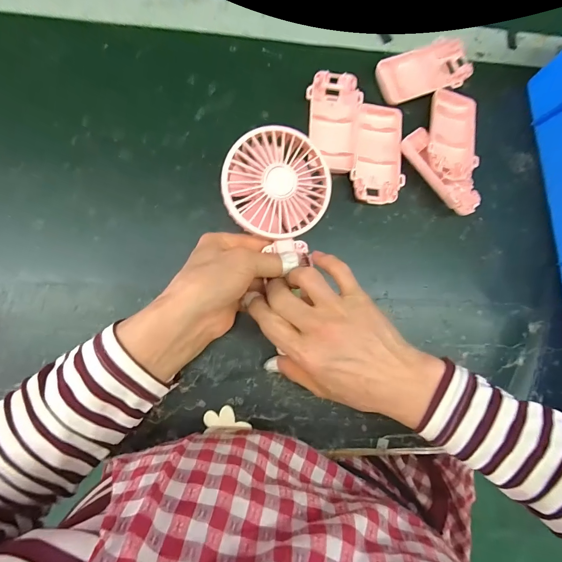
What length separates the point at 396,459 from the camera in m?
0.37

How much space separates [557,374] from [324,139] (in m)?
0.33

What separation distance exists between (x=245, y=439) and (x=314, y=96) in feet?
1.01

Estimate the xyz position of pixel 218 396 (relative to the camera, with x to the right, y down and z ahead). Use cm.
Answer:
(-5.6, 10.4, 30.7)

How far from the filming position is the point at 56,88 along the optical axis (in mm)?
307

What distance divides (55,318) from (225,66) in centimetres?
28.0

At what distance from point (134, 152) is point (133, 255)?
9.5cm

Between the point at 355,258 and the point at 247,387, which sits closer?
the point at 247,387

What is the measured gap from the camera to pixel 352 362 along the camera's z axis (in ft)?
0.78

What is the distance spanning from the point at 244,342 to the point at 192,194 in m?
0.14

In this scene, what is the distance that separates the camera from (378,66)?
34.1 cm

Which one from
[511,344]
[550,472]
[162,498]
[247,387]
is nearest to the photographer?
[162,498]

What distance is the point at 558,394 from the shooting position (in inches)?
13.44

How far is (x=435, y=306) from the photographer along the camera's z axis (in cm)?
33.5

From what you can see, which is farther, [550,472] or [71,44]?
[71,44]

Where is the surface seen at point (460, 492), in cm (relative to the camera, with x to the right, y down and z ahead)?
(19.0, 22.4, 36.1)

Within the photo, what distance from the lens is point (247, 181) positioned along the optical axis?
26.7cm

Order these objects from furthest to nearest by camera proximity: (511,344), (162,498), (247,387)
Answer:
(511,344), (247,387), (162,498)

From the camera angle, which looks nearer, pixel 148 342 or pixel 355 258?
pixel 148 342

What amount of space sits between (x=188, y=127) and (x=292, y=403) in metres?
0.27

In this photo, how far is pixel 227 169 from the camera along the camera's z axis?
0.27 metres

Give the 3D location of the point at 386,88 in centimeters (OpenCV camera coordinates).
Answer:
(10.5, -19.3, 34.3)

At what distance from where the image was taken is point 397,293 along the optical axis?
0.34 metres
